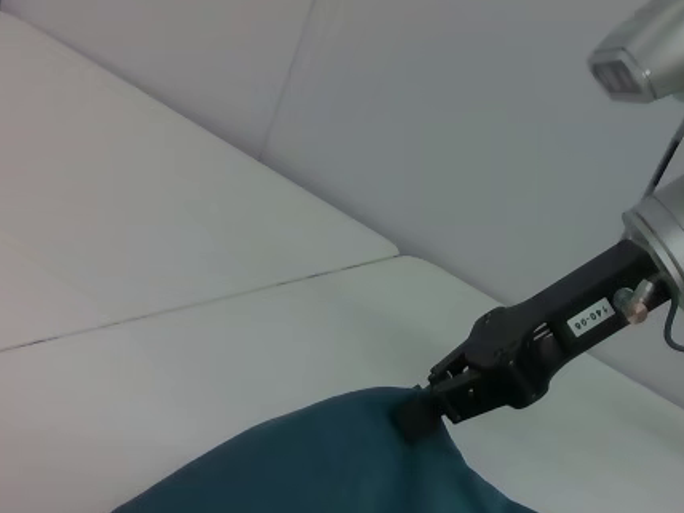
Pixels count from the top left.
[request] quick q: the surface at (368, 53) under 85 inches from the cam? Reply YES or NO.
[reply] YES.
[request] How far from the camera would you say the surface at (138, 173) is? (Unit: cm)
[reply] ~83.9 centimetres.
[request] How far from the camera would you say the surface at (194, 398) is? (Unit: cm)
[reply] ~54.8 centimetres.
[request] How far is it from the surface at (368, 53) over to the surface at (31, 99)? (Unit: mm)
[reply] ~308 millimetres.
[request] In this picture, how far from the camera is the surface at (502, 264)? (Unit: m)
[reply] ~0.881 metres.
